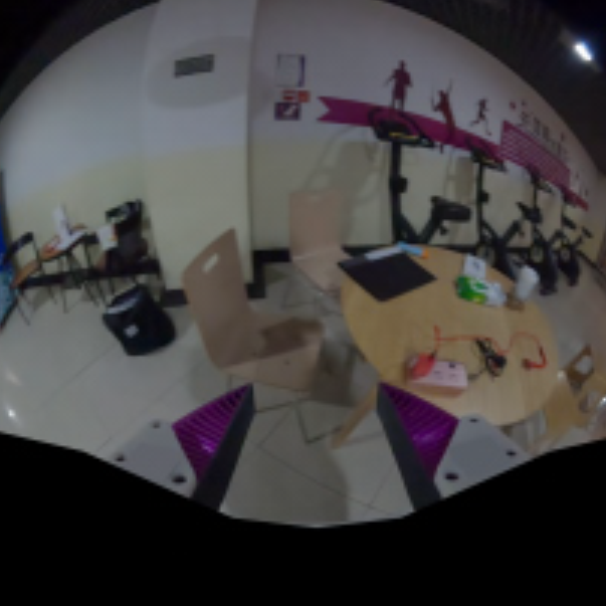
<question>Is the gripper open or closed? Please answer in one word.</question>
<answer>Open</answer>
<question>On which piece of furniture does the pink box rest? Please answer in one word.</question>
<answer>Table</answer>
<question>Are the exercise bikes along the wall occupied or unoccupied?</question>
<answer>The exercise bikes are unoccupied.</answer>
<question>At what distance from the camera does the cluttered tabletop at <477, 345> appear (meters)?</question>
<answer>0.66 m</answer>
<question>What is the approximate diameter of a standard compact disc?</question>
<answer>About 12 centimetres</answer>
